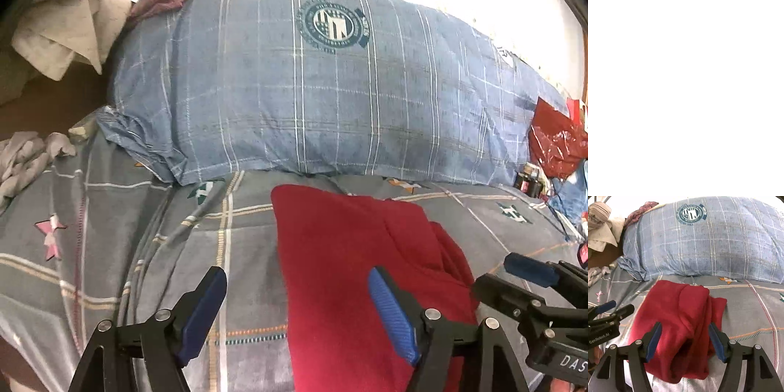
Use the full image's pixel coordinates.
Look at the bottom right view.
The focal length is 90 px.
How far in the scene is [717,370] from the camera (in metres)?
0.125

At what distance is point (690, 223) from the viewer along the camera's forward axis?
357 millimetres

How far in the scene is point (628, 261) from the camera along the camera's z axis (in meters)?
0.497

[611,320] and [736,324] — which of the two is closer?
[611,320]

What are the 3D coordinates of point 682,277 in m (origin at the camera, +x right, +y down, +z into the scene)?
(-0.016, -0.078, 0.445)

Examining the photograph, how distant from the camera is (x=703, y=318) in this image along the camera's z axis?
7.15 inches

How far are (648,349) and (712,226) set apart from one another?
1.536ft

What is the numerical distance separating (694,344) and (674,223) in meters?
0.504

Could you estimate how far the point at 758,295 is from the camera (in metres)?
0.251

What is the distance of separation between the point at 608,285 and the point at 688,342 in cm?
50.3

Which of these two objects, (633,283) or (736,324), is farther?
(633,283)

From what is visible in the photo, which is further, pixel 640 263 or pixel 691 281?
pixel 640 263

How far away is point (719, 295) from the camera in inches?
11.44

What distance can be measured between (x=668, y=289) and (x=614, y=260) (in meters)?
0.575

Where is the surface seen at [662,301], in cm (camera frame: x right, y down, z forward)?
(-5.6, 1.9, 22.6)

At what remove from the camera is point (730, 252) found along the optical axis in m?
0.349

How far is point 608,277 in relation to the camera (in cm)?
40.6
